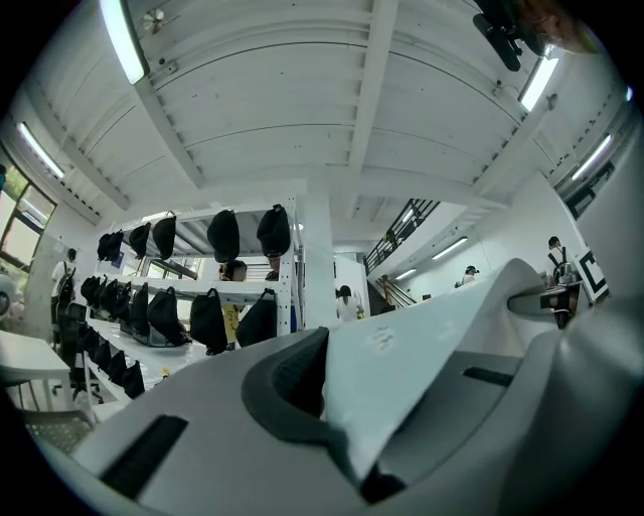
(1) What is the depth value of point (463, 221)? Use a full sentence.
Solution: In this image, the depth of point (463, 221) is roughly 2.46 m.
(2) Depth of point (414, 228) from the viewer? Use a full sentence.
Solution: The depth of point (414, 228) is 3.78 m.
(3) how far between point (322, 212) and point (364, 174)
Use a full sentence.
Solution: A string stretched from point (322, 212) to point (364, 174) would measure 0.72 m.
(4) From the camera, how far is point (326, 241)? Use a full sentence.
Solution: The depth of point (326, 241) is 1.24 m.
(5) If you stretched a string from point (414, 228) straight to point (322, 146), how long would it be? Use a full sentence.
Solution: The 3D distance between point (414, 228) and point (322, 146) comes to 3.49 m.
